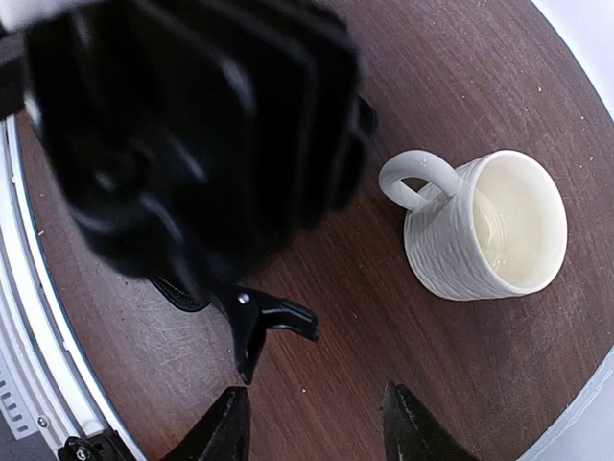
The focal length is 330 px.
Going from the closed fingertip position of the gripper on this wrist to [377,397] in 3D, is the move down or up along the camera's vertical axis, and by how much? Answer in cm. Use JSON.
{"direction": "down", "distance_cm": 7.4}

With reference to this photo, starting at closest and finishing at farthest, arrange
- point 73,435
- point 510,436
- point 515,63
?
point 73,435 < point 510,436 < point 515,63

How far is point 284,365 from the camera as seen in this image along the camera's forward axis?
0.22 metres

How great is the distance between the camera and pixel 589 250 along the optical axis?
0.28 metres

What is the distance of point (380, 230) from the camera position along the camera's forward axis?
9.65 inches

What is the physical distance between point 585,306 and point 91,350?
0.48m

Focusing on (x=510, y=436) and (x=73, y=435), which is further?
(x=510, y=436)

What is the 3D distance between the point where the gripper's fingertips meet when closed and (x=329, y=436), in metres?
0.16

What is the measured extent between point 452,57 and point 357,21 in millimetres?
106

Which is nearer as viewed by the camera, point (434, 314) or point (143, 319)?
point (143, 319)

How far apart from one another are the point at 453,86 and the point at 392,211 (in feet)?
0.50

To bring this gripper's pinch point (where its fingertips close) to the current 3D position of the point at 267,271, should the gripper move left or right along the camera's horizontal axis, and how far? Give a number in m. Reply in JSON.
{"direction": "left", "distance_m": 0.033}

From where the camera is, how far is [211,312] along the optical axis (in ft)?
0.72

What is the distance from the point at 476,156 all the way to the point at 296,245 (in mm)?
185

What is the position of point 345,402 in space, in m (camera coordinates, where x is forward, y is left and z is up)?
(0.220, -0.026, -0.131)

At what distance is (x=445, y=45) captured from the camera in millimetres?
290

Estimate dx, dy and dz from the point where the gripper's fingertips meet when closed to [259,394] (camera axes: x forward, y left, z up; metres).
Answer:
(0.121, 0.039, -0.065)

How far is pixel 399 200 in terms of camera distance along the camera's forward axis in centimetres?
23.0

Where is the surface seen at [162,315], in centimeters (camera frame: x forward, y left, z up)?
(21.3, 10.8, -6.3)

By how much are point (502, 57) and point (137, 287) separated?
1.445ft

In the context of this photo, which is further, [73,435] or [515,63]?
[515,63]

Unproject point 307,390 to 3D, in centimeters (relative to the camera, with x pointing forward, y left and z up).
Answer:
(21.8, 0.3, -11.8)

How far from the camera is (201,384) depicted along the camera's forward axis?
20.8 cm

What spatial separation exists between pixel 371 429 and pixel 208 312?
6.10 inches

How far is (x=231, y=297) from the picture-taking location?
92 mm

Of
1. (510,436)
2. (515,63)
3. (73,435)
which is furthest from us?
(515,63)

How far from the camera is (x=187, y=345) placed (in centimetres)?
21.2
